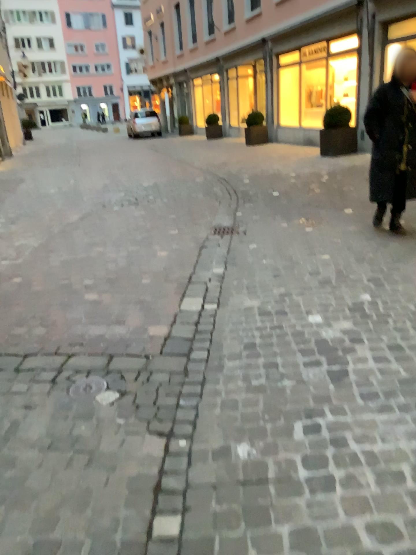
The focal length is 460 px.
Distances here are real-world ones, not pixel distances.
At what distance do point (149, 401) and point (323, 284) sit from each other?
1.64 metres

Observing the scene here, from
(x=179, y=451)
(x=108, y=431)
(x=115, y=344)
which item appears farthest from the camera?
(x=115, y=344)

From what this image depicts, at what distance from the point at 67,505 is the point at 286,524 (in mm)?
736

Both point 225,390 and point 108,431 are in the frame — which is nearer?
point 108,431

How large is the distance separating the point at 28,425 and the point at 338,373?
4.66ft

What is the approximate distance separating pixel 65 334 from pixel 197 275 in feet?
3.94

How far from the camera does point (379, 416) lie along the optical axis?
1832 mm

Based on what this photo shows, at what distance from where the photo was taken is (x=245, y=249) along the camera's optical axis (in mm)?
4129

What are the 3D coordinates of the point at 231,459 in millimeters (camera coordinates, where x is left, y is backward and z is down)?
(-93, -1720, 708)

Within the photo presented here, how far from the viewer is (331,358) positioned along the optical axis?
230 cm

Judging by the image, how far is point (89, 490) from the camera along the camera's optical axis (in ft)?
5.30

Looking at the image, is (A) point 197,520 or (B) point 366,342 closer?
(A) point 197,520

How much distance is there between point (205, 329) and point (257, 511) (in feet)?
4.43

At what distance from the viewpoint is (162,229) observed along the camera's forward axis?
4914 millimetres

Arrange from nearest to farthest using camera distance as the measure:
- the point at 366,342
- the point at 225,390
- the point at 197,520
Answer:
the point at 197,520, the point at 225,390, the point at 366,342

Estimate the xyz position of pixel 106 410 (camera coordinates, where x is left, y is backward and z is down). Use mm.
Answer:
(455, -2059, 623)

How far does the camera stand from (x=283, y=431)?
6.00 feet

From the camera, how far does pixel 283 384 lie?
2141 millimetres

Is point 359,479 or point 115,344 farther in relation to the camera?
point 115,344

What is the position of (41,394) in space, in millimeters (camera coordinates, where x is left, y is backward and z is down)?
(797, -2193, 591)

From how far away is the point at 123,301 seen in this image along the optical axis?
3.20m

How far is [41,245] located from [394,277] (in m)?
3.44

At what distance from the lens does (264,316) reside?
2824 millimetres
